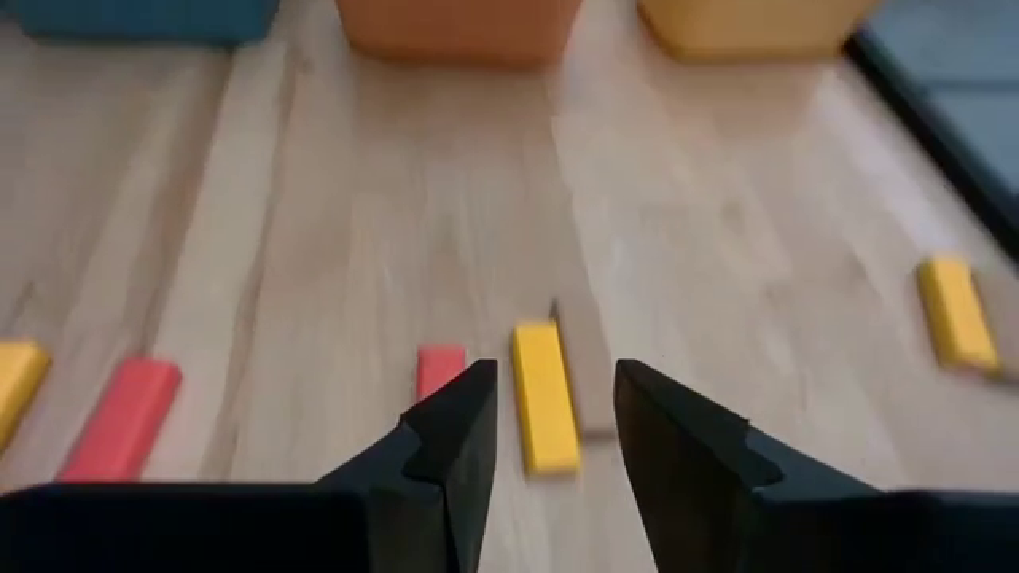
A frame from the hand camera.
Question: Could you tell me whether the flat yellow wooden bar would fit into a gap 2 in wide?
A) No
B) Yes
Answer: B

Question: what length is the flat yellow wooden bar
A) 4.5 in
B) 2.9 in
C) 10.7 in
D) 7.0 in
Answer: B

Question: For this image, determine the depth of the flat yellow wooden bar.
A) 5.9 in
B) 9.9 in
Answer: B

